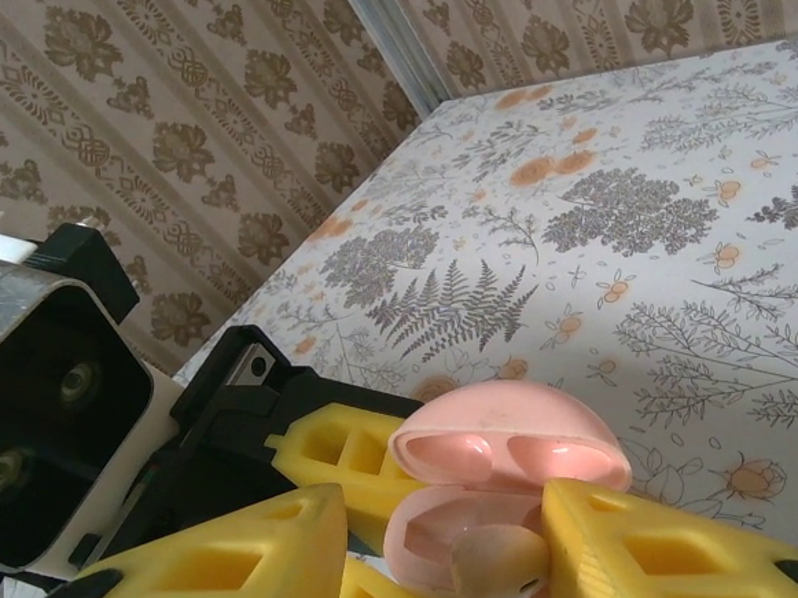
What is the distance between the camera and the lid?
[A] 96 millimetres [B] 46 millimetres

[A] 96 millimetres

How wide does the hand have to open to take the lid?
[A] 10 millimetres [B] 47 millimetres [C] 22 millimetres

[C] 22 millimetres

How long is the lid please?
[A] 42 millimetres [B] 29 millimetres

[A] 42 millimetres

